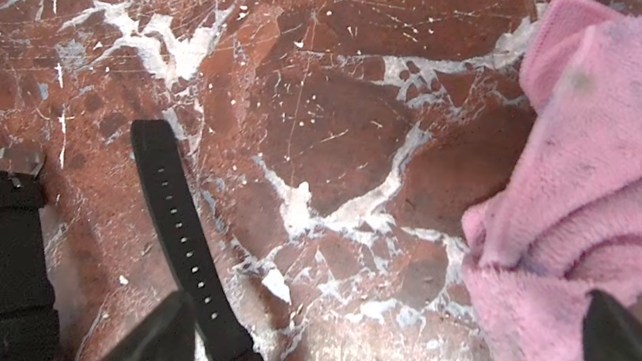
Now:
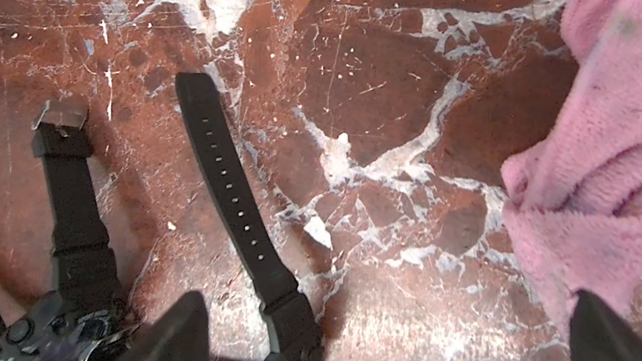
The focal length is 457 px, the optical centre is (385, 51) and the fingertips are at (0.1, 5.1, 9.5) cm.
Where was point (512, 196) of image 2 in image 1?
[472, 248]
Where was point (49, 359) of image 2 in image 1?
out of view
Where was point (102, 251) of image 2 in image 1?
[45, 314]
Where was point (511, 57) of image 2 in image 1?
[471, 106]
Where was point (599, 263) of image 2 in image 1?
[551, 328]
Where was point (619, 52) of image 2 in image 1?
[573, 107]
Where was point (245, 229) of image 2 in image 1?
[199, 286]
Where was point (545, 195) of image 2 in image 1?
[500, 253]
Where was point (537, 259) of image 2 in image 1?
[493, 318]
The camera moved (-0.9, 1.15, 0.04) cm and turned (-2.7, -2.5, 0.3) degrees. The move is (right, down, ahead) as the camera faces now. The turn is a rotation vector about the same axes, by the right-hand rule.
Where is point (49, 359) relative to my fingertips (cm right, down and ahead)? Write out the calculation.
Same point in image 1: out of view, so can't triangulate
Estimated depth: about 19.5 cm
Right of the camera: about -14.4 cm
Down from the camera: about 12.3 cm
From the fingertips = (right, down, depth) - fingertips = (-14.4, 12.3, 19.5) - (0.1, 5.1, 9.5) = (-14.5, 7.2, 10.0) cm
If I closed now, would that point be between the fingertips? no
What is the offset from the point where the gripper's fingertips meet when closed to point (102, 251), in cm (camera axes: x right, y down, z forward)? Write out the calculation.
Same point in image 1: (45, 314)
Lens distortion: small, but non-square pixels can throw off triangulation
Estimated depth: about 22.1 cm
Right of the camera: about -13.7 cm
Down from the camera: about 9.0 cm
From the fingertips = (right, down, depth) - fingertips = (-13.7, 9.0, 22.1) - (0.1, 5.1, 9.5) = (-13.8, 3.9, 12.6) cm
If I closed now, would that point be between the fingertips? no
